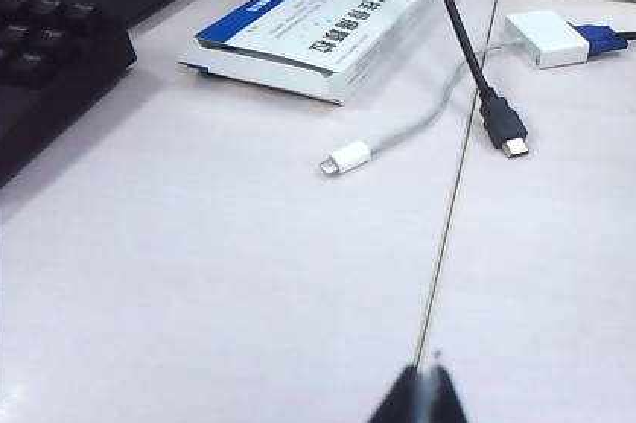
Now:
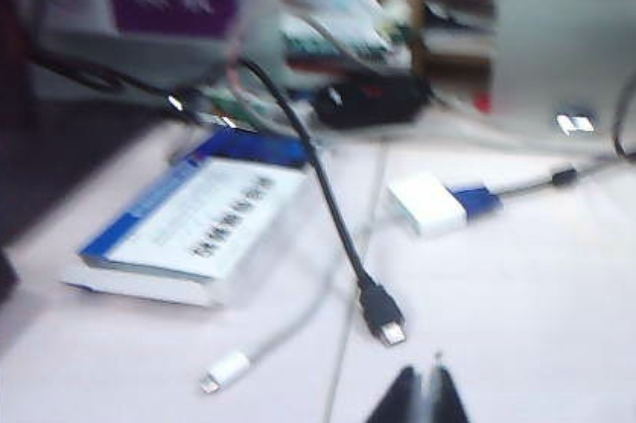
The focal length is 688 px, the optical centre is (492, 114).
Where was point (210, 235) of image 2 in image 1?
[327, 34]
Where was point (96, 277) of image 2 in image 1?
[213, 59]
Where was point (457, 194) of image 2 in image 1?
[579, 27]
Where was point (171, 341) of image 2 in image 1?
[289, 127]
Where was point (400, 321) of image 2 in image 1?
[523, 134]
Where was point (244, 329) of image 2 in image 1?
[362, 126]
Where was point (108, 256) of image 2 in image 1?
[225, 41]
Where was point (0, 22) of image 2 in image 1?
out of view
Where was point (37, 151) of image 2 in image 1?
out of view
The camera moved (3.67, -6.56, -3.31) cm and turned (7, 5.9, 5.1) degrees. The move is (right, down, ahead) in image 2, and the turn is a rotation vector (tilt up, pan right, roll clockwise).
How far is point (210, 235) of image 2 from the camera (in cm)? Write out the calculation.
Same point in image 1: (327, 34)
Lens distortion: small
Without the rotation = (327, 34) rotated by (-7, -5.9, -5.1) degrees = (248, 136)
Disparity in y = 136 − 235 = -99 px
Pixels from centre = 136 − 114 = 22 px
Depth = (focal length × move down − pixels from centre × move ahead) / disparity = (688 × (-6.56) − 22 × (-3.31)) / (-99) = (-4513.28 − (-72.82)) / (-99) = -4440.46 / (-99) = 44.9 cm
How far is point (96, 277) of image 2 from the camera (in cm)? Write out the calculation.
Same point in image 1: (213, 59)
Lens distortion: small
Without the rotation = (213, 59) rotated by (-7, -5.9, -5.1) degrees = (126, 172)
Disparity in y = 172 − 277 = -105 px
Pixels from centre = 172 − 114 = 58 px
Depth = (focal length × move down − pixels from centre × move ahead) / disparity = (688 × (-6.56) − 58 × (-3.31)) / (-105) = (-4513.28 − (-191.98)) / (-105) = -4321.3 / (-105) = 41.2 cm
